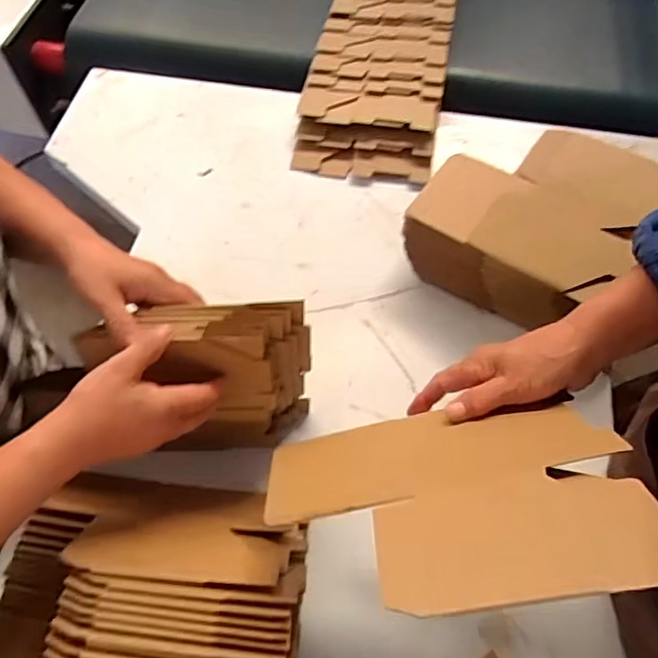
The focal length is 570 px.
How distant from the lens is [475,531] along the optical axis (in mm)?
358

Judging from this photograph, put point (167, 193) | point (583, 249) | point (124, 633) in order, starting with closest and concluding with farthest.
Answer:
point (124, 633)
point (583, 249)
point (167, 193)

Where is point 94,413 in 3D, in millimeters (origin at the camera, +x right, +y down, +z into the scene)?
(-171, 60, 413)

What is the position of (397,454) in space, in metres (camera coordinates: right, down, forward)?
(0.051, 0.093, 0.447)

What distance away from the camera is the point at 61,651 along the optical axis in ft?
1.306

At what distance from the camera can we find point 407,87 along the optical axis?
849 millimetres

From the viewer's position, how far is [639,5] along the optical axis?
0.990 metres

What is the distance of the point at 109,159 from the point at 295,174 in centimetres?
28.3

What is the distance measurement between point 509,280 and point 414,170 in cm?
24.6

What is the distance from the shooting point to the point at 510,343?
486mm

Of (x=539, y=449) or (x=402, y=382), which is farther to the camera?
(x=402, y=382)

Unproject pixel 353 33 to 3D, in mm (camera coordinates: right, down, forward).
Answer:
(41, -494, 910)

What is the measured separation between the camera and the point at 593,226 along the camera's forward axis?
24.94 inches

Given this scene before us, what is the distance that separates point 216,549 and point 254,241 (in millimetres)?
421

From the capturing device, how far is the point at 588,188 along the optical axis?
66.1 cm

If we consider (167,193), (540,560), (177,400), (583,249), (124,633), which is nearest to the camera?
(540,560)

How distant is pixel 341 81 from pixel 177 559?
2.319ft

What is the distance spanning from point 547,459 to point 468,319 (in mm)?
335

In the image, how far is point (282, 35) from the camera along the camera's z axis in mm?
1155

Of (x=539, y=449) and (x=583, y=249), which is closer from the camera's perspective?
(x=539, y=449)

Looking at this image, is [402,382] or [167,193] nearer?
[402,382]

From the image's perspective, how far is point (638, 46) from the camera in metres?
1.055

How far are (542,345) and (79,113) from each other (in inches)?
30.71
